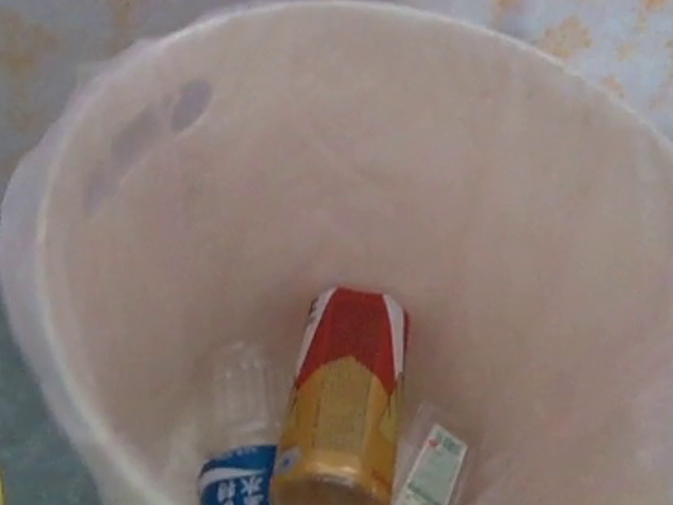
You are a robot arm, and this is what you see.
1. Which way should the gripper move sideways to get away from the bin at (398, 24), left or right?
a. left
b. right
a
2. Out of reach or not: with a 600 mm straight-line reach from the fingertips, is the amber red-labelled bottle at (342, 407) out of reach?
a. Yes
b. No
b
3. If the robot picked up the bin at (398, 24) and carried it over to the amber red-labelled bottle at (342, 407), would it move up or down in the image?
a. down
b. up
a
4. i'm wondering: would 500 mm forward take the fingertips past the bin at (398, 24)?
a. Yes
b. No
a
